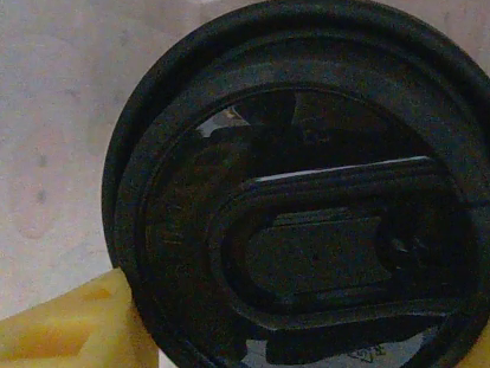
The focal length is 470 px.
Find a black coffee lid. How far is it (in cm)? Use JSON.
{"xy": [320, 180], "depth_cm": 7.8}
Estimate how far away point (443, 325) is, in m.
0.081
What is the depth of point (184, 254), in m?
0.084
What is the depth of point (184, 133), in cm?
7.9
